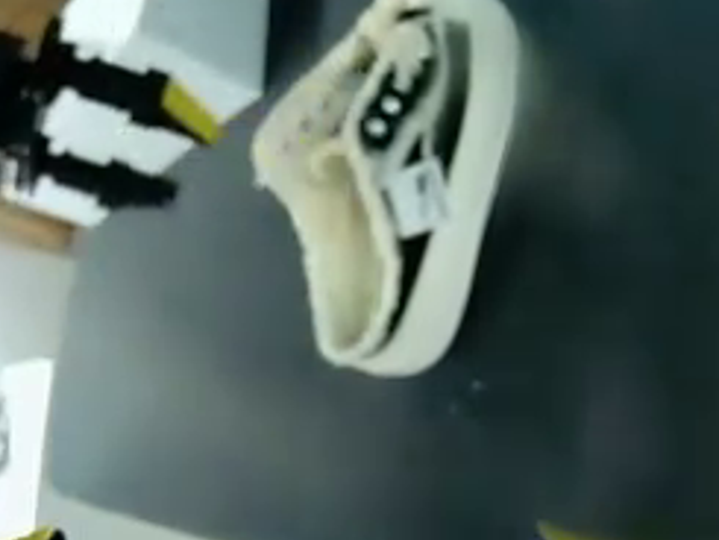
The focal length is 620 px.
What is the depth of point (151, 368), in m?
0.602
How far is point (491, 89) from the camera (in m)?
0.326
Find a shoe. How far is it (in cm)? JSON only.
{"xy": [403, 168], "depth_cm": 30.8}
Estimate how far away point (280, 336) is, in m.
0.459
